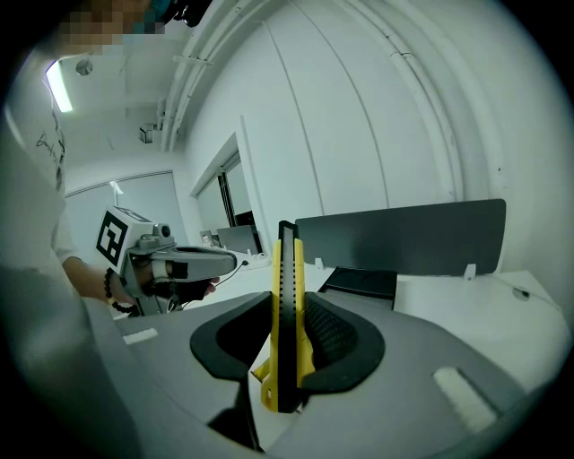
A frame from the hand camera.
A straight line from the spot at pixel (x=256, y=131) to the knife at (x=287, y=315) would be 1.048m long.
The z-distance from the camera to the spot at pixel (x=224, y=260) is 0.159m.
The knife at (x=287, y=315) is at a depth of 0.105m.
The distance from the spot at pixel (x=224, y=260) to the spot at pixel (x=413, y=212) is 0.490m.
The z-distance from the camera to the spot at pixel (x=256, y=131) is 0.812m.
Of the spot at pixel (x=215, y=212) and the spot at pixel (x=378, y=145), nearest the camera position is the spot at pixel (x=378, y=145).
